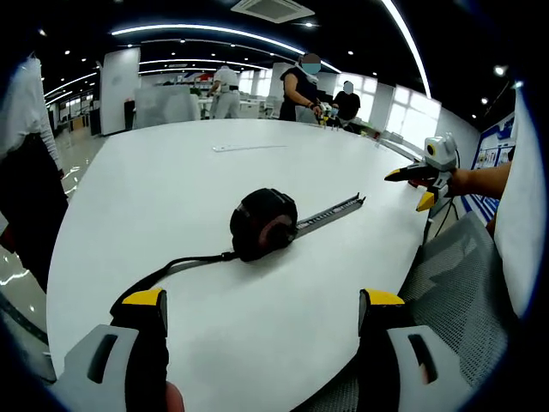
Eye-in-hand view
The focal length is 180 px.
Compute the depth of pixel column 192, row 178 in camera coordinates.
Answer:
about 38cm
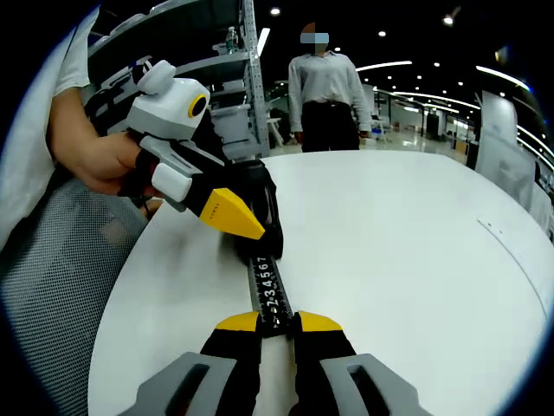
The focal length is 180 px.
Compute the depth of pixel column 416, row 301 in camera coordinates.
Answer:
about 12cm
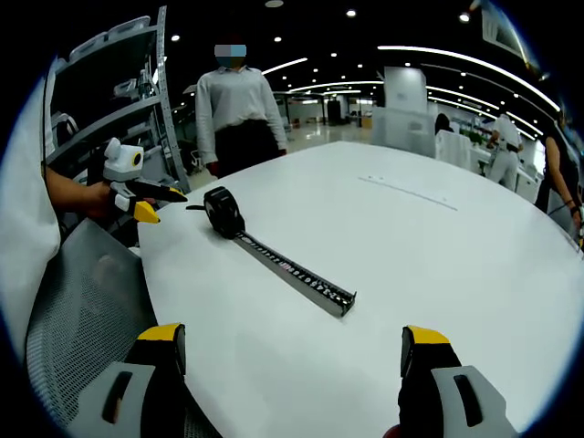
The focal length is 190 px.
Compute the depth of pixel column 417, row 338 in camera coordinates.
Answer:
about 8cm
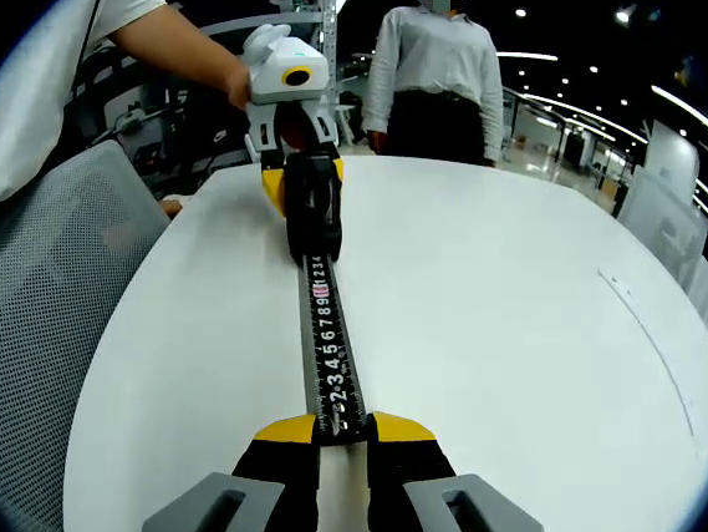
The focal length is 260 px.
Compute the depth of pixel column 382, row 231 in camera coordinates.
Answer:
about 30cm
